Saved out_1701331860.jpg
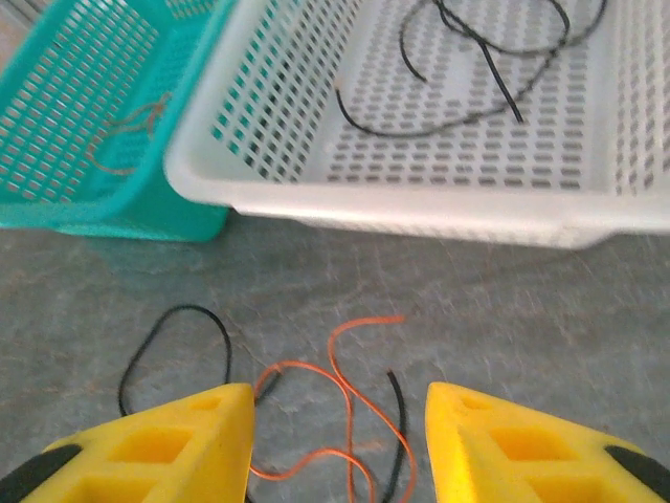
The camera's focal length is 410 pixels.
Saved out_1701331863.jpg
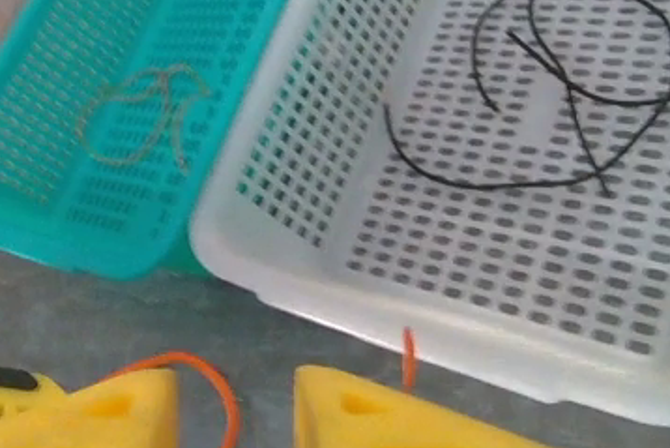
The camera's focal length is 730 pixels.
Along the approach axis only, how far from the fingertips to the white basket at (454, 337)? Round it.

16 cm

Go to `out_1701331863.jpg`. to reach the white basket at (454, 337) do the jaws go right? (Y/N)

Y

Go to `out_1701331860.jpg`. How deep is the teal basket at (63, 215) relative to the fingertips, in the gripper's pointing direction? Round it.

15 cm

